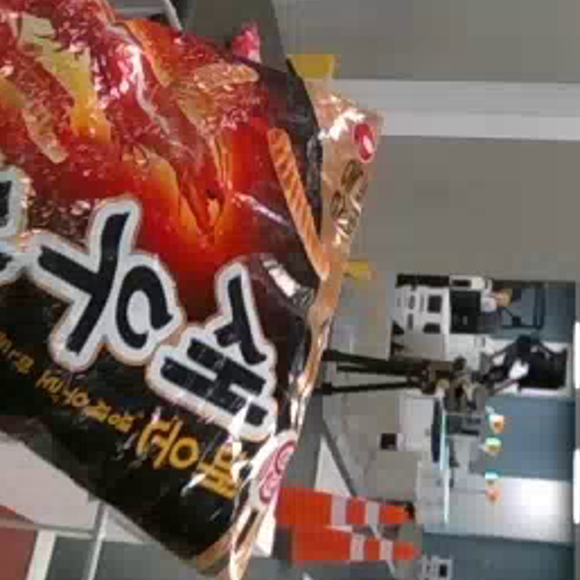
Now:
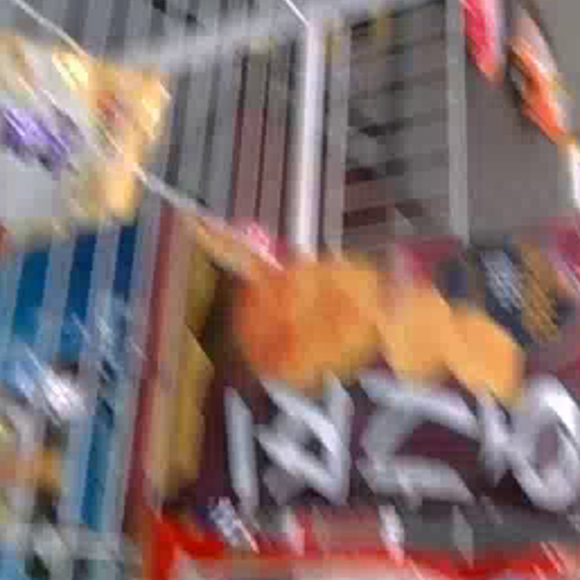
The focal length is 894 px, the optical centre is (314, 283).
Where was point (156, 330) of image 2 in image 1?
out of view
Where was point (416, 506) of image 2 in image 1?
out of view
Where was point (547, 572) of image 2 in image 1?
out of view
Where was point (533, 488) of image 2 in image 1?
out of view
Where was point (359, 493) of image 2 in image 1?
out of view
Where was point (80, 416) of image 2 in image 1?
out of view
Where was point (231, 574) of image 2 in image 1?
out of view
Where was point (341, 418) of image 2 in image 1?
out of view
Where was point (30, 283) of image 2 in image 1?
out of view
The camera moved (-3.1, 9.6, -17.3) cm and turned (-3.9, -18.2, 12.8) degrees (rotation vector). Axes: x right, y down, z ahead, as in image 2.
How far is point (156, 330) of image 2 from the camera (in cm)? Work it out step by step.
Match in image 1: out of view, so can't triangulate
Estimated depth ≈ 39.9 cm
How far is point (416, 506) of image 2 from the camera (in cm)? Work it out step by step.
Match in image 1: out of view, so can't triangulate
Estimated depth ≈ 37.3 cm
